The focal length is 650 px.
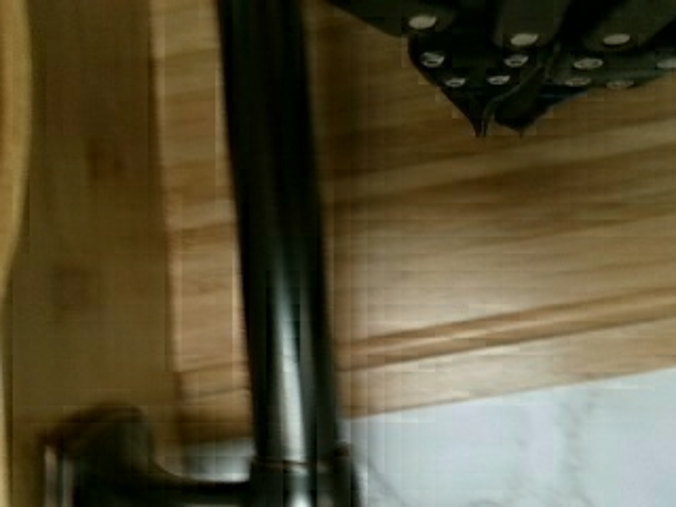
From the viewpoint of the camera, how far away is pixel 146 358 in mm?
201

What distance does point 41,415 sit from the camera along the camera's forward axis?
14.3 centimetres

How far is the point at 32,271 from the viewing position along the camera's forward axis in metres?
0.15

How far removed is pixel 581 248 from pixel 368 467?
10.5 cm

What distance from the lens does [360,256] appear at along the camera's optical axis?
21.5 cm

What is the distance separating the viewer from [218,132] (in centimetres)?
22.3

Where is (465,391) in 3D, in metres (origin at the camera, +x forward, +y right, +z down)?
(0.210, 0.041, 0.045)

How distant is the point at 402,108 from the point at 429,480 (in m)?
0.13

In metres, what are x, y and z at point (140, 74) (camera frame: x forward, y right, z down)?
(0.216, -0.064, -0.058)

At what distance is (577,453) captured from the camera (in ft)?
0.72

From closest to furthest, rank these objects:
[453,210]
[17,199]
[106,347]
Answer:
1. [17,199]
2. [106,347]
3. [453,210]

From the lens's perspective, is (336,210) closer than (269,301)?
No

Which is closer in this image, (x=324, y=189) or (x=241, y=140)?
(x=241, y=140)

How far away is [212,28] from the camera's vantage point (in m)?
0.23

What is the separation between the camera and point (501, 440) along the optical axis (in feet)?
0.73

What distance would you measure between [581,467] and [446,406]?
5.0cm

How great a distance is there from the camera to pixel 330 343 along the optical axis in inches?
6.27

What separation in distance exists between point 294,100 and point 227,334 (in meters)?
0.09

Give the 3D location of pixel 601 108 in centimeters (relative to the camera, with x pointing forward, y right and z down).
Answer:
(20.8, 8.5, -4.7)

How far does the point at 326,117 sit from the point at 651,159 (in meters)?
0.11

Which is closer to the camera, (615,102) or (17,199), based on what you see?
(17,199)

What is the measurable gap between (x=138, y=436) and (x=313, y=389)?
0.05 m

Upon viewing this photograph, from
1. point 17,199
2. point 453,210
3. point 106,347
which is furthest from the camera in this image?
point 453,210
